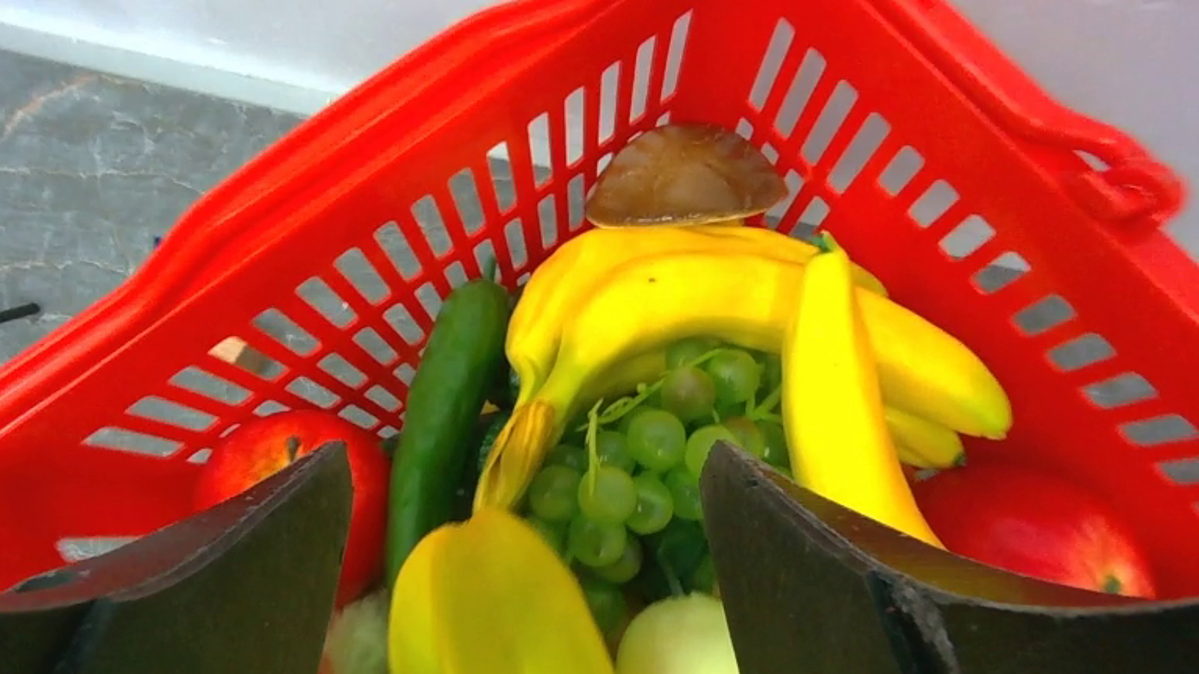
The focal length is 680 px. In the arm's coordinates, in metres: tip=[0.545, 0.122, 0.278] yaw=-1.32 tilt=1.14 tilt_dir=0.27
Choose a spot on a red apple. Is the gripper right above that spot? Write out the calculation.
Red apple: at (1012, 516)
Where the gripper would land: (534, 482)
Gap right in the picture ≈ 0.163 m
Gap up in the picture ≈ -0.010 m
Picture right, in the arm's axes = (cos(yaw), sin(yaw)) = (cos(-1.32), sin(-1.32)) = (0.248, -0.969)
Picture up, in the arm's axes = (-sin(yaw), cos(yaw)) = (0.969, 0.248)
Move = gap right × picture right + gap up × picture up = 0.163 × (0.248, -0.969) + (-0.010) × (0.969, 0.248) = (0.031, -0.160) m
Goal = tip + move = (0.545, 0.122) + (0.031, -0.160) = (0.576, -0.038) m
Length of the move = √(0.031² + (-0.160)²) = 0.163 m
Lined up (within 0.02 m)? 0.163 ≥ 0.02, so no
